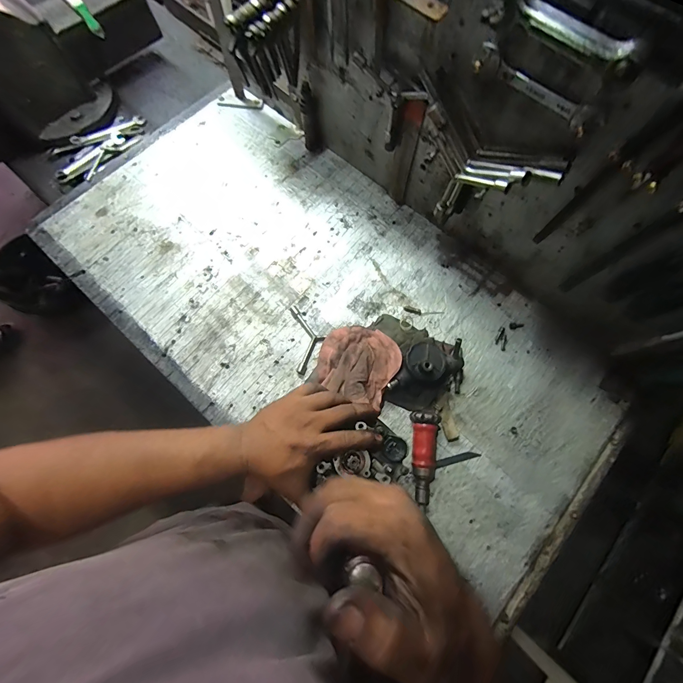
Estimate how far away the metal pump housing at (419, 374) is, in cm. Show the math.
Edges: (386, 387), (460, 387)
Real span across the line of sight ≈ 12.9 cm
Apparent span = 460 - 386 = 74 px
Focal length ≈ 340 px
Distance = focal length * real span / apparent span = 340 * 12.9 / 74 = 59.3 cm
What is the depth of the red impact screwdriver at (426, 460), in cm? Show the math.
Edges: (424, 410), (424, 511)
Real span across the line of sight ≈ 16.5 cm
Apparent span = 511 - 410 = 101 px
Distance = focal length * real span / apparent span = 340 * 16.5 / 101 = 55.5 cm
